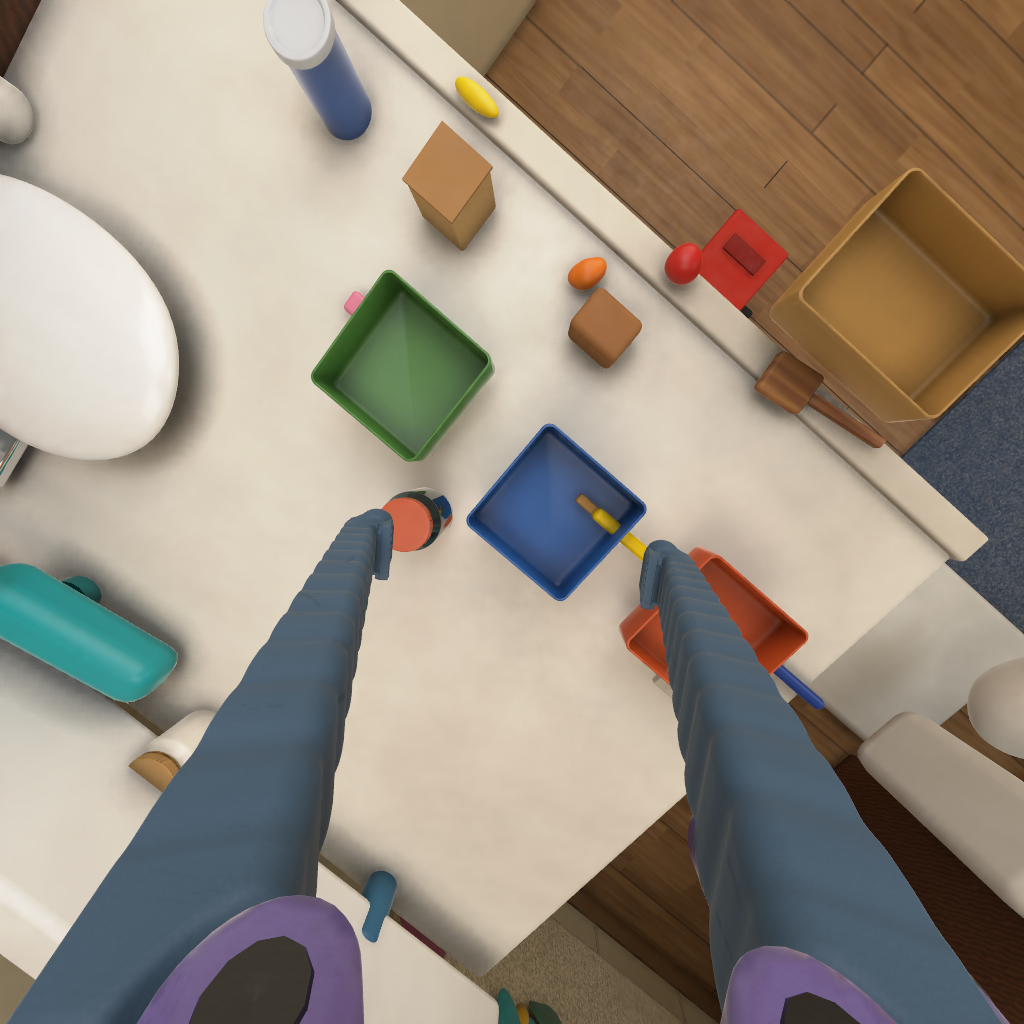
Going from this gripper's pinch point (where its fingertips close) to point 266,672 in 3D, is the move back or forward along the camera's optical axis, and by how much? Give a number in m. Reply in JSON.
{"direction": "back", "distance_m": 0.212}

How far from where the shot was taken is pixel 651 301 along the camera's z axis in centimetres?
45.1

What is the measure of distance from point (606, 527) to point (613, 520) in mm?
11

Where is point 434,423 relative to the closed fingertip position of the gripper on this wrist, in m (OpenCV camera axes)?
(-0.093, -0.134, 0.138)

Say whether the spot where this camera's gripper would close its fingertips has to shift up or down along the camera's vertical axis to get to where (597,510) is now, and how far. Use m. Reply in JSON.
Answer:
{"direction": "up", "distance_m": 0.034}

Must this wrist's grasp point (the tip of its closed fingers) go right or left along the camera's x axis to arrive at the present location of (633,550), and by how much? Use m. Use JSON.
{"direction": "right", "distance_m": 0.134}

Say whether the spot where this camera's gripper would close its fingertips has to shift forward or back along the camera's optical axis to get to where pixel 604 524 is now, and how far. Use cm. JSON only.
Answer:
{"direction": "forward", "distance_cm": 12.8}

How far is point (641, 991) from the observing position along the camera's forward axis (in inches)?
51.97

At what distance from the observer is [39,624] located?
1.523 feet

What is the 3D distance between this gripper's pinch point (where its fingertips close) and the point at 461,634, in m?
0.271

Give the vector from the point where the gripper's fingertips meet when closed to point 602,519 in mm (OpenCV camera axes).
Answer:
(97, -24, 127)

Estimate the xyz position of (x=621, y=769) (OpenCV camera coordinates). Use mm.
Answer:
(154, 361, 538)

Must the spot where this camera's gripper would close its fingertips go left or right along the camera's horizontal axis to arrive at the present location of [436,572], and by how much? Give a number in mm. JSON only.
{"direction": "left", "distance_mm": 106}

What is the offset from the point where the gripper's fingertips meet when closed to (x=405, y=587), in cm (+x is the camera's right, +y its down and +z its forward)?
(-14.9, 7.0, 21.9)

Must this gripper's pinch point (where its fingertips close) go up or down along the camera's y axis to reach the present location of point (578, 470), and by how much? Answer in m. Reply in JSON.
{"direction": "up", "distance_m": 0.080}

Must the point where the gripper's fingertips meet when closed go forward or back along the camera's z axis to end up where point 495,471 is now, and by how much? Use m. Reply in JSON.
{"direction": "forward", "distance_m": 0.189}

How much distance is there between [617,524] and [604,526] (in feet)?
0.048

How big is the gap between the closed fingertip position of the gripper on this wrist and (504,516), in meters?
0.151

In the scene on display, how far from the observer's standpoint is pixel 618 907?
163.8 centimetres

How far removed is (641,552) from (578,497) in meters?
0.095
